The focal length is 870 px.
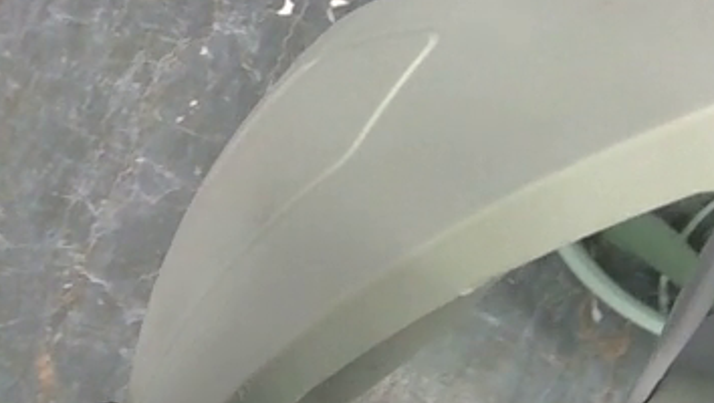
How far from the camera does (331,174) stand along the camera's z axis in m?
0.089

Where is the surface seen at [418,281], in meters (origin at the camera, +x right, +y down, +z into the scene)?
(0.005, 0.007, 0.080)

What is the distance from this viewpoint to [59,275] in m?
0.458

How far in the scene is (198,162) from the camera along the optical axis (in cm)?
44.3

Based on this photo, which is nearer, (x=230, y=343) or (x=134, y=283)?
(x=230, y=343)

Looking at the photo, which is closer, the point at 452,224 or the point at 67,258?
the point at 452,224

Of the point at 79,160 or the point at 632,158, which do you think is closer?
the point at 632,158

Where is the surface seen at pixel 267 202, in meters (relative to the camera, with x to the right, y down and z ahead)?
(-0.010, 0.000, 0.095)

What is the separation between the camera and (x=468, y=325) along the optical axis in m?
0.411

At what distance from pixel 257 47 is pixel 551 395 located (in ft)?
0.701

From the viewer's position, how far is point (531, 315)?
405mm

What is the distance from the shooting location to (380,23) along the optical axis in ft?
0.321

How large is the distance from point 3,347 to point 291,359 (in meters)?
0.431

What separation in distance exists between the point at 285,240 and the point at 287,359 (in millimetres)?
13

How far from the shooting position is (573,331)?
1.314 feet

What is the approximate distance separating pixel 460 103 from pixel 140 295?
387 millimetres

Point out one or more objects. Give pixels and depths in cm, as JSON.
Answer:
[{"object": "white headband", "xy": [515, 87], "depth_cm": 8.2}]

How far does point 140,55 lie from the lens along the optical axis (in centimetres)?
45.4
